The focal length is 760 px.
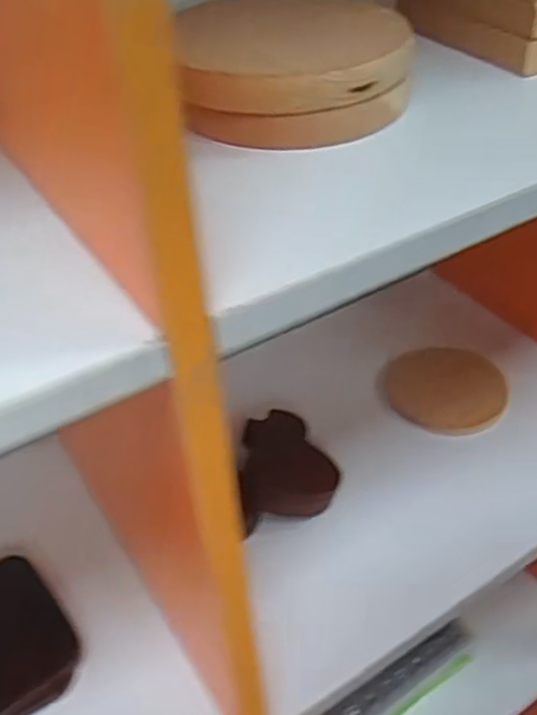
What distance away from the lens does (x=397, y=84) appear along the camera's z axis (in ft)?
1.061

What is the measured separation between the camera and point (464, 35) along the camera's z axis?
1.300 feet

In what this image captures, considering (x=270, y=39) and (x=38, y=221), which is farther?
(x=270, y=39)

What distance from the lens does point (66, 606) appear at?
0.494m

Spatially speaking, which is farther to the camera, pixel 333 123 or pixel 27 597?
pixel 27 597

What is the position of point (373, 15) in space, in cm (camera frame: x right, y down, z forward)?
(5.0, -16.4, 35.6)

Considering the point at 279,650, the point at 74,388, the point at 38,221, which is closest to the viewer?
the point at 74,388

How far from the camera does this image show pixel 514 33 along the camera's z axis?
369mm

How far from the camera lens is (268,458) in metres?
0.552

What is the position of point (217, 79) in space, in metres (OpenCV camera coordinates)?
(-0.020, -0.114, 0.311)

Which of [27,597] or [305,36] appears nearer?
[305,36]

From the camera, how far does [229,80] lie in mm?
309

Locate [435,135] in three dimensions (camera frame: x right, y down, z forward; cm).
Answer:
(8.7, -11.6, 38.6)

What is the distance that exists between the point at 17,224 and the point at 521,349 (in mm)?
511

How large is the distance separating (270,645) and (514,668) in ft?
1.193

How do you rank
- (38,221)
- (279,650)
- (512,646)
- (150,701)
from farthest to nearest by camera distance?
(512,646), (279,650), (150,701), (38,221)

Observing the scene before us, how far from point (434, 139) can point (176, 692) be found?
34.8 centimetres

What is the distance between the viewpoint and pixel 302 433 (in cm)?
57.9

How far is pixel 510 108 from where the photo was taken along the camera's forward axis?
0.377m

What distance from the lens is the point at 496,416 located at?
59.8 cm

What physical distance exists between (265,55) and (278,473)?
30.8 cm

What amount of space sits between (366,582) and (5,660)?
9.33 inches

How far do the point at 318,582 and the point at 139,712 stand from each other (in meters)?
0.147
